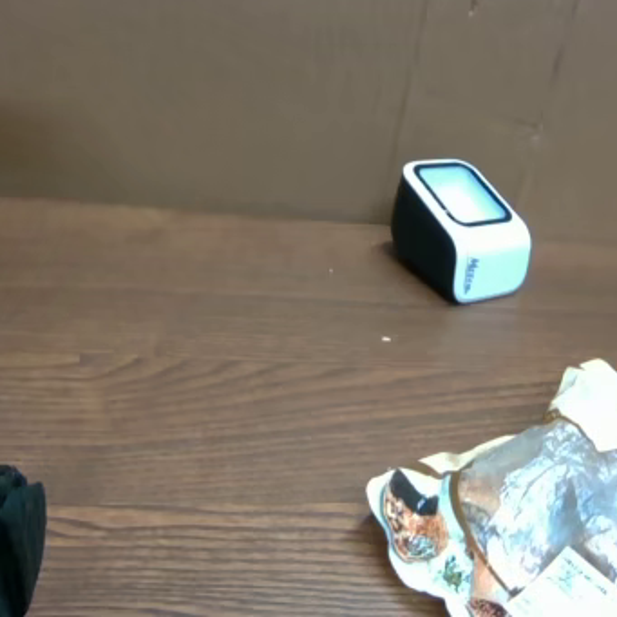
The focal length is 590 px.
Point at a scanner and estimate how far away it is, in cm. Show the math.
Position in the image: (462, 230)
Edge pixels: (391, 231), (527, 231)
Apparent span = 527 - 391 = 136 px
True span: about 12.3 cm
Distance = focal length * true span / apparent span = 590 * 12.3 / 136 = 53.4 cm
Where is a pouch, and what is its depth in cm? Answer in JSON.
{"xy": [583, 493], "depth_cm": 28.0}
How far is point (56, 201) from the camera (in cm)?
60.0
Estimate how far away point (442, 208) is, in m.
0.51
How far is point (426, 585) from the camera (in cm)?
26.4
